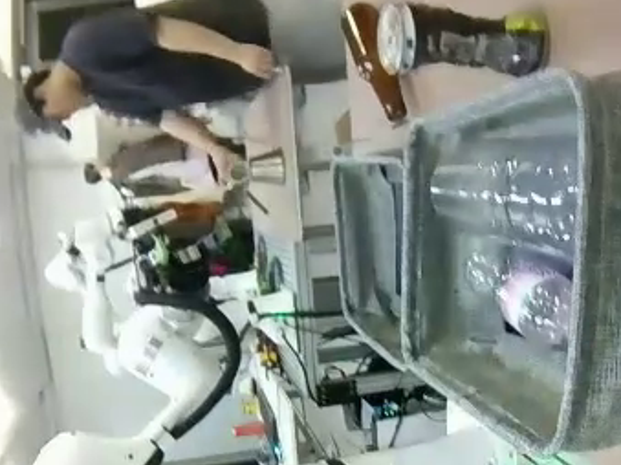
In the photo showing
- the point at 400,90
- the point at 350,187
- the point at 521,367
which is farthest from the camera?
the point at 350,187

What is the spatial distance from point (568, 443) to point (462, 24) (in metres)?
0.323

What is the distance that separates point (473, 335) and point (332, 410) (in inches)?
84.74

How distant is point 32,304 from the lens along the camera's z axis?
5104 mm

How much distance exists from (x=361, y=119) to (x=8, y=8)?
16.714ft

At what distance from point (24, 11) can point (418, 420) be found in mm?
4981

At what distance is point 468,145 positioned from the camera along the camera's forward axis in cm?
58.7

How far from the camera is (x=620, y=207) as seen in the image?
1.054 ft

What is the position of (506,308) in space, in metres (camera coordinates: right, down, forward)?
(0.151, 0.057, 0.494)

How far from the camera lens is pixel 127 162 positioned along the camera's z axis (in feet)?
16.619

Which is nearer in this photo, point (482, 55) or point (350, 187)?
point (482, 55)

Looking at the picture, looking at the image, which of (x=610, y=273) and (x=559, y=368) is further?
(x=559, y=368)

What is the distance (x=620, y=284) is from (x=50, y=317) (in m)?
5.525

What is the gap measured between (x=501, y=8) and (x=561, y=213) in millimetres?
206

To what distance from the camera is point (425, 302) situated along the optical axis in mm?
597

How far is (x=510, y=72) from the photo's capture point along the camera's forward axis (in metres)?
0.532

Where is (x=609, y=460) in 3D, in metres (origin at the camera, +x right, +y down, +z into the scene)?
(0.229, 0.169, 0.450)

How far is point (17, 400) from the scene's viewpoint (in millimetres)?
4295

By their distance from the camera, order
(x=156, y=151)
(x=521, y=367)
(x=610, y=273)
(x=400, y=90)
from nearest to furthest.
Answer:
(x=610, y=273)
(x=521, y=367)
(x=400, y=90)
(x=156, y=151)

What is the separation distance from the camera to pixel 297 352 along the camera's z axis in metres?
2.263

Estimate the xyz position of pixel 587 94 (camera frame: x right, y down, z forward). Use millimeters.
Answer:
(142, -75, 321)

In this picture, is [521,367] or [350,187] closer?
[521,367]

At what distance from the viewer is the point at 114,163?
16.563 feet
